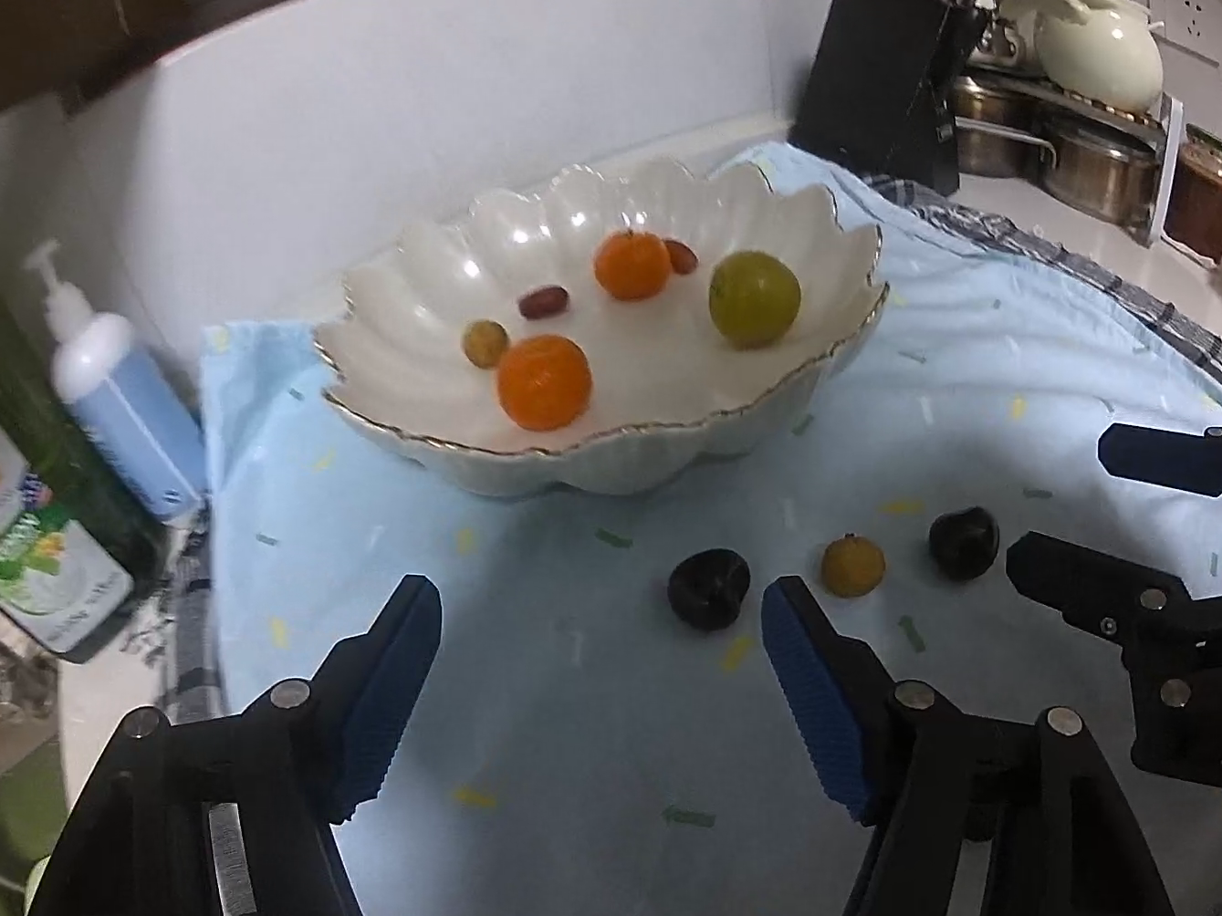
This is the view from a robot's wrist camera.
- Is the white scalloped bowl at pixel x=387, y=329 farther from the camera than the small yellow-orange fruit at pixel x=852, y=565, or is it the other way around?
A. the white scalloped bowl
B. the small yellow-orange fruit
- A
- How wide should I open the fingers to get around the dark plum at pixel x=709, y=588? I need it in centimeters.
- 2.6 centimeters.
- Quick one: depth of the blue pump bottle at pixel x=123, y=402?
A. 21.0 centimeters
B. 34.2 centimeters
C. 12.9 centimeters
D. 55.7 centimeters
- A
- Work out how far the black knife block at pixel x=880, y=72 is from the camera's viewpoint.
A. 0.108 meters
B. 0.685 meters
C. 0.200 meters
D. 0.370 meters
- D
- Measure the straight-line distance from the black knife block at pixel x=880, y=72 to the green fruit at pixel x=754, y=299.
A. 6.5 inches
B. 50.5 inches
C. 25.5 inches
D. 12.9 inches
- D
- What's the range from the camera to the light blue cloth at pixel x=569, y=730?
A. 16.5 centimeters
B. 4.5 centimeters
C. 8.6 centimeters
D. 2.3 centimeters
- A
